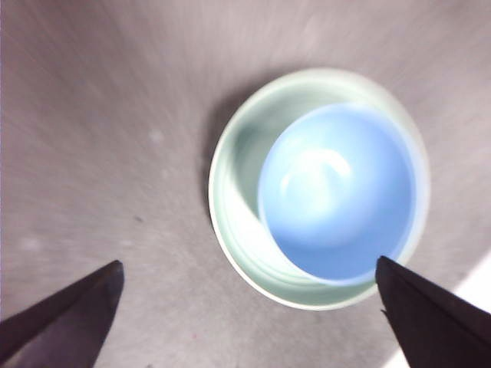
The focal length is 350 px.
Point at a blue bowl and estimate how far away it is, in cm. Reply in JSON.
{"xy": [336, 189], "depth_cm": 31.4}
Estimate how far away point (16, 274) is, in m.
0.261
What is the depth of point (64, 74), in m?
0.263
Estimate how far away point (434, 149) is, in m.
0.344
